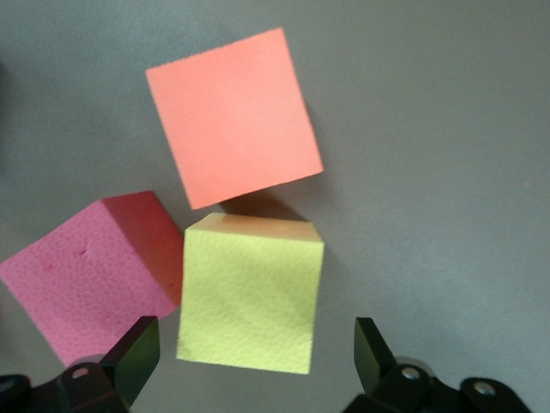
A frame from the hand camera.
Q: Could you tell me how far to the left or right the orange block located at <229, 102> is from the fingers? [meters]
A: Left 0.010m
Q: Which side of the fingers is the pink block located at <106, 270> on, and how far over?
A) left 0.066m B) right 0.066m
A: A)
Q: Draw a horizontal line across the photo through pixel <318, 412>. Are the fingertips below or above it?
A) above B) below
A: A)
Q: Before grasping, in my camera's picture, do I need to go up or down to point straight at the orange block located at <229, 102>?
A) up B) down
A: A)
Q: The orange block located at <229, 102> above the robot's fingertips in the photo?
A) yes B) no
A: A)
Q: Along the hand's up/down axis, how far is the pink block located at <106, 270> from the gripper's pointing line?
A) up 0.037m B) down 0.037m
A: A)
